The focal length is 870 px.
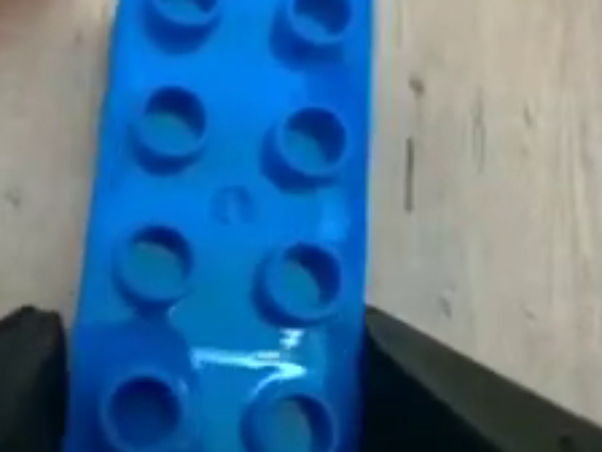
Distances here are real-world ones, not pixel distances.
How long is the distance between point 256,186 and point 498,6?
58mm

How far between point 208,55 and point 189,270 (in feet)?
0.09

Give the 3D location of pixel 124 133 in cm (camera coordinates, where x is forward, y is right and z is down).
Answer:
(9.9, -2.0, -1.1)

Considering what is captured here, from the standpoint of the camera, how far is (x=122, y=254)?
0.305 feet

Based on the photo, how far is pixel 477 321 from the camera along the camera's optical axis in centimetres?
12.5

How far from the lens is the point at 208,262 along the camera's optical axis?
98mm

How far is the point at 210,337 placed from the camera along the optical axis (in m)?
0.10

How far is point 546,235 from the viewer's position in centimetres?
13.1

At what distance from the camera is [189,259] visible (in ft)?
0.31

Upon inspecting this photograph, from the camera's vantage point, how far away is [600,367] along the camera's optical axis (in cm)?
12.9

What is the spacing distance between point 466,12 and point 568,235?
36mm

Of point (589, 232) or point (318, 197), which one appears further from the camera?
point (589, 232)

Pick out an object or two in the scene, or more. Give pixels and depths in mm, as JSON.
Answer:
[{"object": "blue brick", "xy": [229, 230], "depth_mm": 99}]

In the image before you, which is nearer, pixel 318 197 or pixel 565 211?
pixel 318 197

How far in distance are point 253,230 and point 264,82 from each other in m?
0.02

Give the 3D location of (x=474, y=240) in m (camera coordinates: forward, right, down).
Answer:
(0.128, 0.023, 0.002)

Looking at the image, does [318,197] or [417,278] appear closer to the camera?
[318,197]

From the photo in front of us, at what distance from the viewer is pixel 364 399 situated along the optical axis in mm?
98
